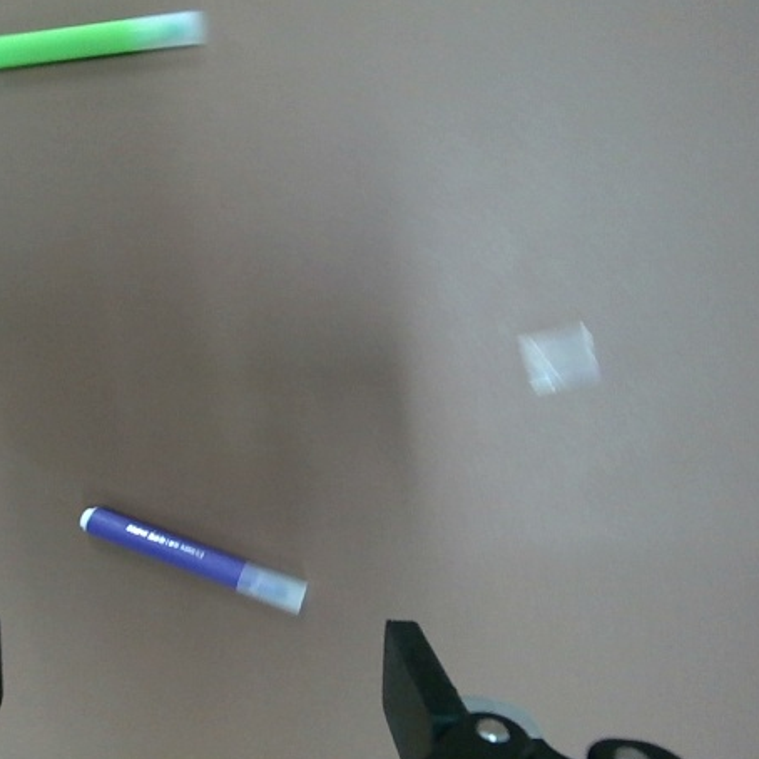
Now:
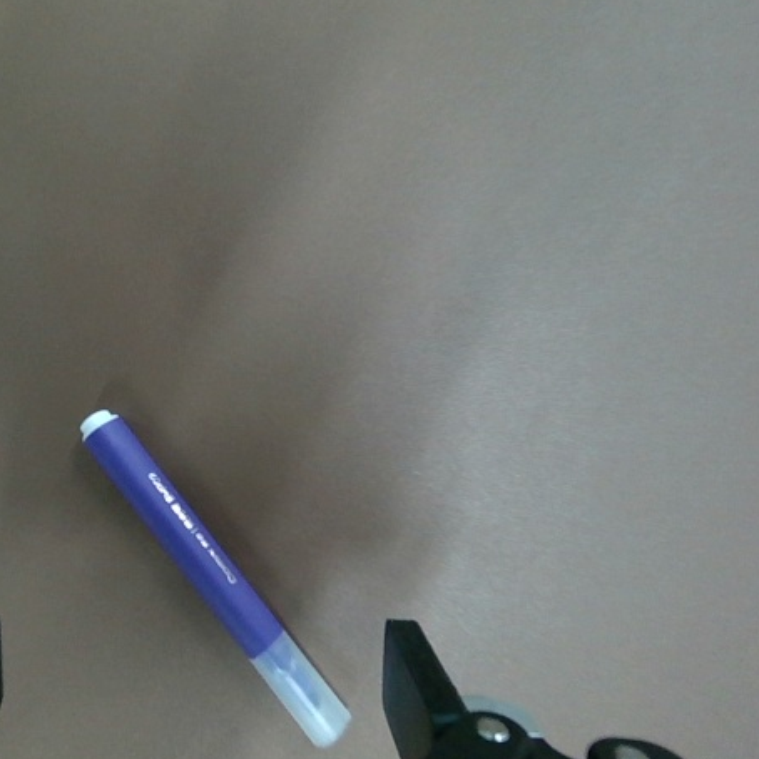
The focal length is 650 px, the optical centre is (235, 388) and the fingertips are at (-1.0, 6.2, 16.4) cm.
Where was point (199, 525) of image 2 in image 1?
[171, 537]
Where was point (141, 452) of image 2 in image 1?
[119, 518]
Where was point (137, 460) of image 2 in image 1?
[117, 523]
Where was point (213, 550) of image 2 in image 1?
[184, 546]
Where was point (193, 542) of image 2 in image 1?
[165, 548]
